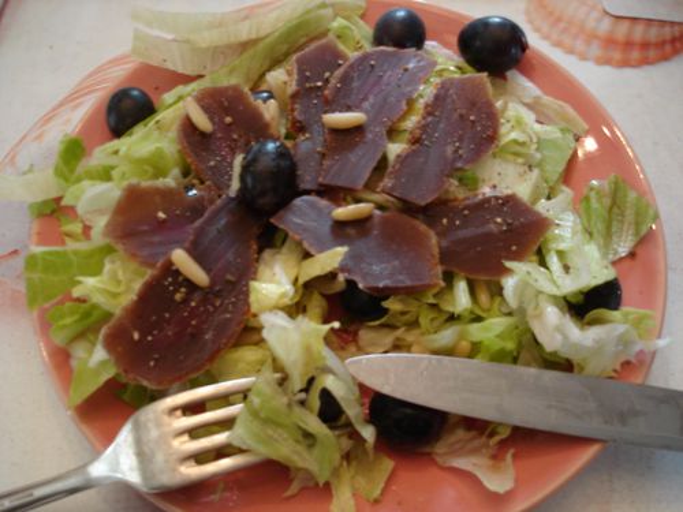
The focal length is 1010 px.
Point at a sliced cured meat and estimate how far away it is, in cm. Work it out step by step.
Location: (187, 307)
Edge pixels: (133, 381), (252, 216)
Apparent size = √((252 - 133)² + (381 - 216)²) = 203 px
Physical size ≈ 6.7 cm
Distance = focal length × physical size / apparent size = 1010 × 6.7 / 203 = 33.3 cm
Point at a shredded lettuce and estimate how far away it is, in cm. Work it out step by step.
Location: (286, 430)
Edge pixels: (245, 402), (335, 467)
Apparent size = √((335 - 245)² + (467 - 402)²) = 111 px
Physical size ≈ 3.5 cm
Distance = focal length × physical size / apparent size = 1010 × 3.5 / 111 = 31.8 cm
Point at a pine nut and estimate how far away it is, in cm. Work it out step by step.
Location: (353, 212)
Edge pixels: (332, 216), (373, 208)
Apparent size = √((373 - 332)² + (216 - 208)²) = 42 px
Physical size ≈ 1.4 cm
Distance = focal length × physical size / apparent size = 1010 × 1.4 / 42 = 33.7 cm
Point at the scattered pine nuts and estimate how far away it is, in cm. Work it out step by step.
Location: (343, 120)
Edge pixels: (323, 120), (366, 119)
Apparent size = √((366 - 323)² + (120 - 119)²) = 43 px
Physical size ≈ 1.6 cm
Distance = focal length × physical size / apparent size = 1010 × 1.6 / 43 = 37.6 cm
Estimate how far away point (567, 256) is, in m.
0.354
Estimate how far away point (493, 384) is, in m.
0.322
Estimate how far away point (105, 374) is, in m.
0.330
